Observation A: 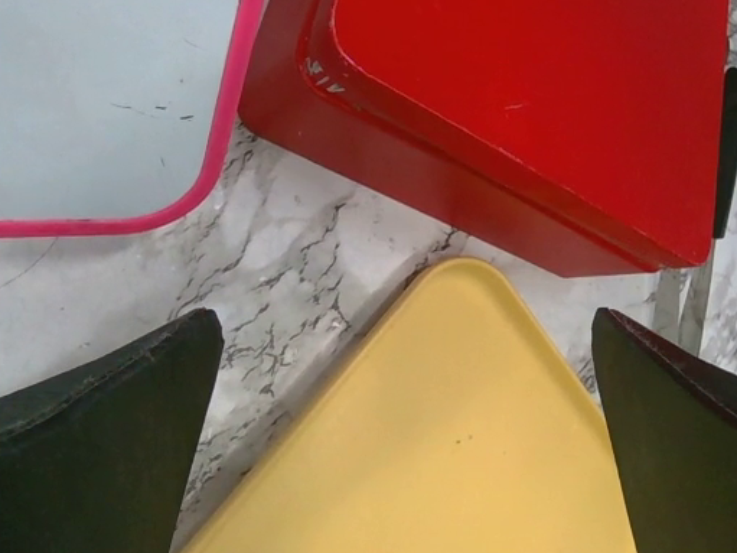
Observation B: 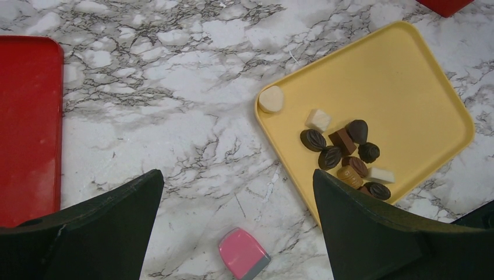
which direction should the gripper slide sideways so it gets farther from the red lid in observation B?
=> Right
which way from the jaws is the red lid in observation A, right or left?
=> Right
